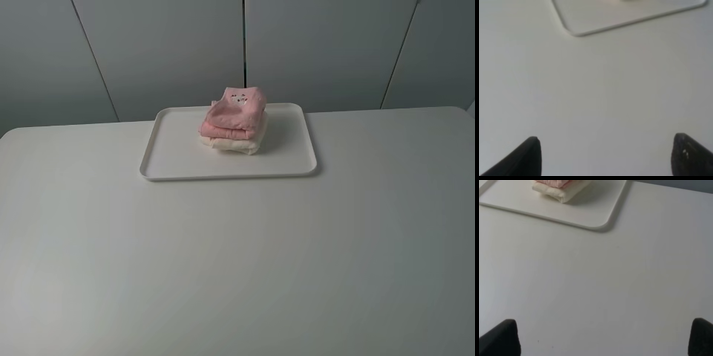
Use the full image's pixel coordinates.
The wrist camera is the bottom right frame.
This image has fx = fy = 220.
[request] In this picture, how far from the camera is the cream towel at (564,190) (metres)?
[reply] 0.545 metres.
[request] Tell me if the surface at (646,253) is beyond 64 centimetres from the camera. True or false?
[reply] False.
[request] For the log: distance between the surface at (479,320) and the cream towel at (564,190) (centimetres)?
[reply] 34.2 centimetres.
